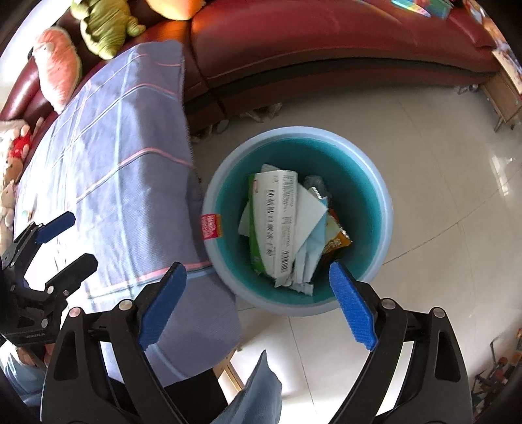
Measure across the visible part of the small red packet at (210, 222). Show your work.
Physical span ≈ 3.1 cm
Opposite edges: (210, 213), (212, 238)
Apparent span = √((212 - 210)² + (238 - 213)²) = 25 px
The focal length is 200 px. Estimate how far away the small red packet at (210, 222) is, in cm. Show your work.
Depth = focal length × physical span / apparent span = 200 × 3.1 / 25 = 24.8 cm
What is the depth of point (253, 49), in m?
0.37
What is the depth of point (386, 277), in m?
0.55
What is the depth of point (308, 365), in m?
0.53
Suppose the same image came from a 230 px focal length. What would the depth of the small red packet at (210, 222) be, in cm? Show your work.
Depth = focal length × physical span / apparent span = 230 × 3.1 / 25 = 28.5 cm
